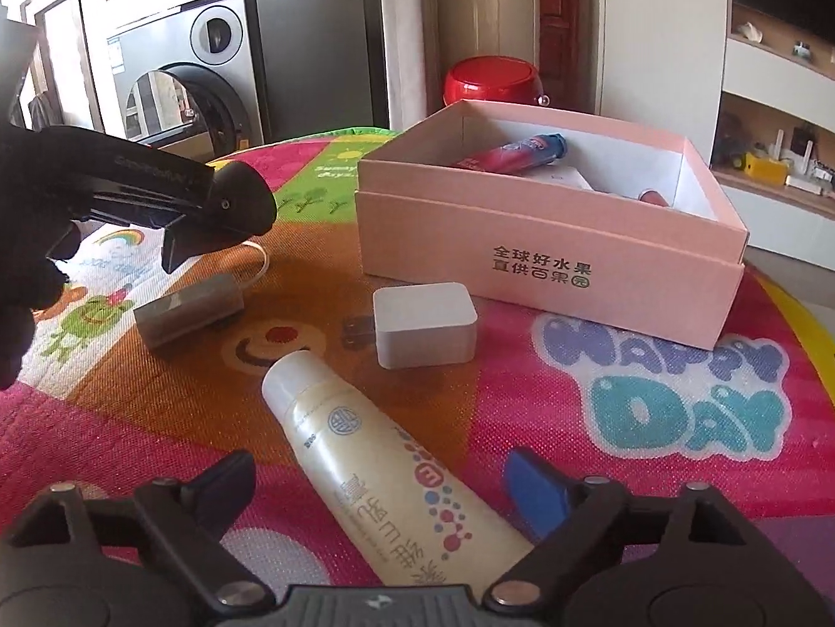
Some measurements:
Would a person facing the camera need to reach to their right to get the pink box @ (547,247)?
A) yes
B) no
B
A robot ignoring depth compares the image sizes of the grey adapter and the cream tube. Would it underestimate or overestimate the true size of the grey adapter relative to the cream tube?
A) underestimate
B) overestimate
A
A box must be placed so both the grey adapter and the white charger block @ (425,324) are to its right in the image. Which one should it sit just beside, the white charger block @ (425,324) or the grey adapter?
A) the grey adapter
B) the white charger block
A
Suppose a caption reads 'the cream tube appears on the right side of the grey adapter'. Is the caption in error?
A) no
B) yes
A
If the cream tube were put where the grey adapter is and the grey adapter where the cream tube is, would the grey adapter be moving away from the camera?
A) no
B) yes
A
In top-left-origin pixel coordinates, is the y of the white charger block @ (425,324) minus the y of the cream tube positive or negative?
A) negative
B) positive
A
